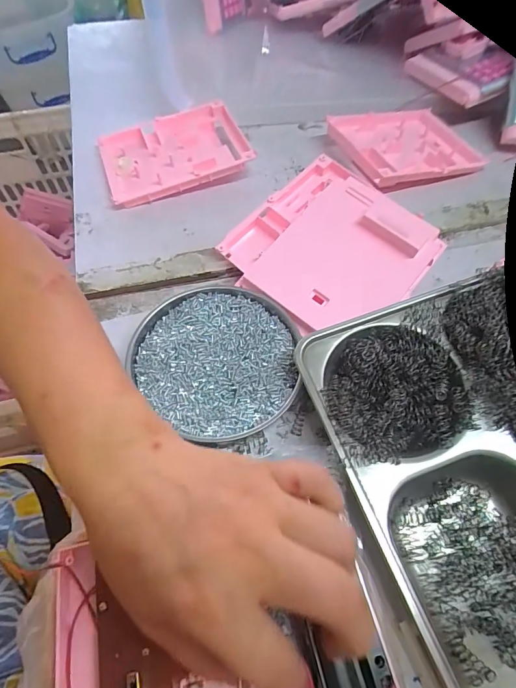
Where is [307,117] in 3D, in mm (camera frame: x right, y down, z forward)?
(64, -292, 501)

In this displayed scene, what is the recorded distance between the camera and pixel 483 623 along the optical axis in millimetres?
234

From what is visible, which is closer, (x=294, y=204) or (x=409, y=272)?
(x=409, y=272)

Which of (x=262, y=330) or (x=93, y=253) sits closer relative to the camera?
(x=262, y=330)

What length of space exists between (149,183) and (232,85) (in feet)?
1.236

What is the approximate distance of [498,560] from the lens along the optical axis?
24.6 cm

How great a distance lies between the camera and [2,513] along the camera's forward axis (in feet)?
1.064

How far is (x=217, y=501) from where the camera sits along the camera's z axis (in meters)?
0.172

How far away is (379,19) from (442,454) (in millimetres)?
724

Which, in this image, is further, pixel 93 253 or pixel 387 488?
pixel 93 253

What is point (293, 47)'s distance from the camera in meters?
0.652

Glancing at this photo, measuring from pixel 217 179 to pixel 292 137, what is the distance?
0.141 meters

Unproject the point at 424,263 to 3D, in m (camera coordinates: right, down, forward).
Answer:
(0.148, -0.071, 0.346)

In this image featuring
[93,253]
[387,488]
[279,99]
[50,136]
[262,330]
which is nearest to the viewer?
[387,488]

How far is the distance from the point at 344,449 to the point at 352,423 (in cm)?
2.0

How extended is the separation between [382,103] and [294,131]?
0.395 feet

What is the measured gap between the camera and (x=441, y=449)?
0.253 m

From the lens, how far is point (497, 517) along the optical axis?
9.93 inches

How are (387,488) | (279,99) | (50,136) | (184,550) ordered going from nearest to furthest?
(184,550) → (387,488) → (279,99) → (50,136)

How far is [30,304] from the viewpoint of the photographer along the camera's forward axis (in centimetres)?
22.9

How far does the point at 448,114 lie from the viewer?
1.734 feet

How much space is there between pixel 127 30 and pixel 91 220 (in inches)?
17.39

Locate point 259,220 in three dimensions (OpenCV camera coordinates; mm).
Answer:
(2, -120, 380)
